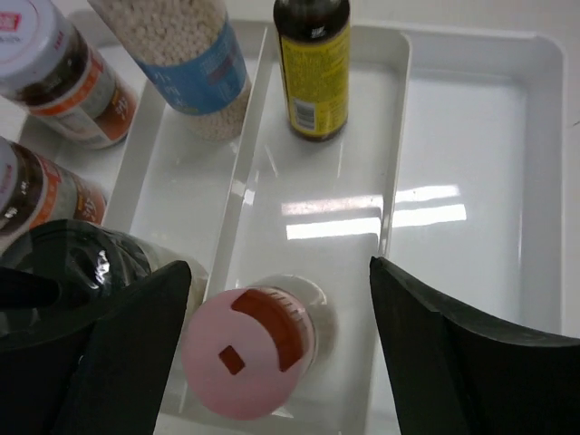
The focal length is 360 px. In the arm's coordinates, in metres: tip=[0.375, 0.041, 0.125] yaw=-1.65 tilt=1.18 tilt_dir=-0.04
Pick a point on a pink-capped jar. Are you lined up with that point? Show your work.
Pink-capped jar: at (255, 339)
Going straight down, the gripper lands at: (298, 291)
Gap right in the picture ~ -0.005 m
Gap up in the picture ~ -0.028 m
Picture right, in the arm's axes = (cos(yaw), sin(yaw)) = (cos(-1.65), sin(-1.65)) = (-0.079, -0.997)
Picture up, in the arm's axes = (-sin(yaw), cos(yaw)) = (0.997, -0.079)
Move = gap right * picture right + gap up * picture up = -0.005 * (-0.079, -0.997) + (-0.028) * (0.997, -0.079) = (-0.028, 0.007) m
Goal = tip + move = (0.375, 0.041) + (-0.028, 0.007) = (0.347, 0.048) m
Length of the move = sqrt((-0.028)**2 + 0.007**2) = 0.029 m
Lined up (within 0.02 m)? 0.029 >= 0.02, so no
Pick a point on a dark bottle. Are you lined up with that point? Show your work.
Dark bottle: at (313, 27)
Going straight down, the gripper lands at: (298, 291)
Gap right in the picture ~ 0.019 m
Gap up in the picture ~ 0.105 m
Picture right, in the arm's axes = (cos(yaw), sin(yaw)) = (cos(-1.65), sin(-1.65)) = (-0.079, -0.997)
Picture up, in the arm's axes = (-sin(yaw), cos(yaw)) = (0.997, -0.079)
Move = gap right * picture right + gap up * picture up = 0.019 * (-0.079, -0.997) + 0.105 * (0.997, -0.079) = (0.103, -0.027) m
Goal = tip + move = (0.375, 0.041) + (0.103, -0.027) = (0.478, 0.014) m
Length of the move = sqrt(0.103**2 + (-0.027)**2) = 0.106 m
Lined up (within 0.02 m)? 0.106 >= 0.02, so no
